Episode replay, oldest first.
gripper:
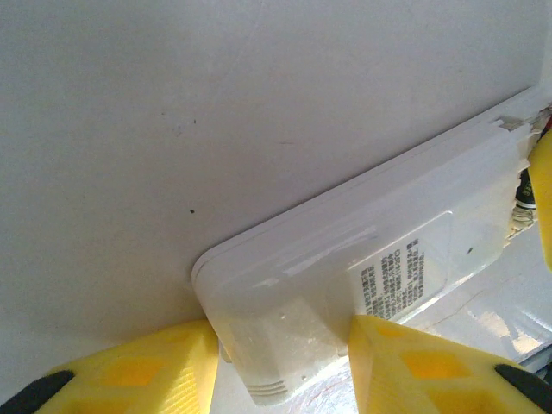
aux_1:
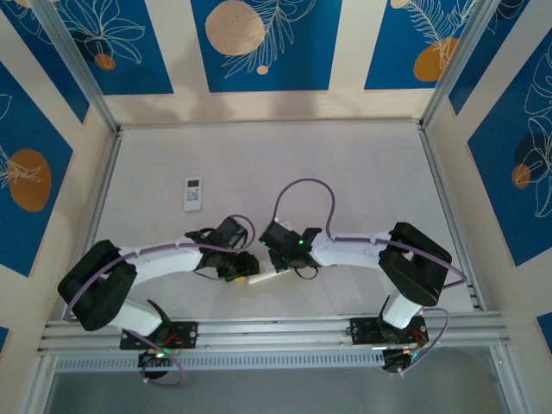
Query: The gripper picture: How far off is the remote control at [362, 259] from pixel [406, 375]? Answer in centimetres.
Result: 2.9
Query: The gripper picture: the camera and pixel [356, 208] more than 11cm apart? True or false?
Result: False.
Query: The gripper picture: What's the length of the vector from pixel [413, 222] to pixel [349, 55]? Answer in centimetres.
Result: 4.4
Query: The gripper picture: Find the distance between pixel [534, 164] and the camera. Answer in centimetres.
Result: 10.1
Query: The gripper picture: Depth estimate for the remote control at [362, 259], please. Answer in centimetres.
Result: 8.3
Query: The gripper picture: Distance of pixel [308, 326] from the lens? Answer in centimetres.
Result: 8.2
